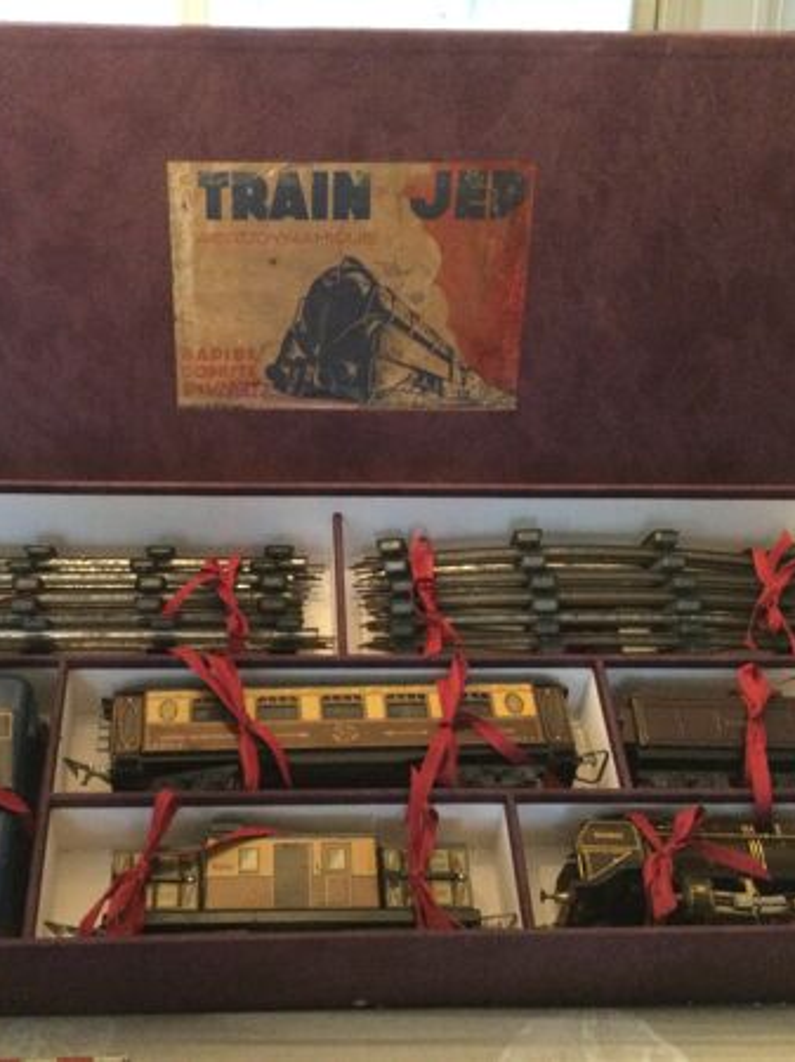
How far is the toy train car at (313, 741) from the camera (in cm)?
88.9
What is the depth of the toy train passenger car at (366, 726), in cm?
82.6
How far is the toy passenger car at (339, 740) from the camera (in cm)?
88.9
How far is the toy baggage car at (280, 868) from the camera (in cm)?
67.3
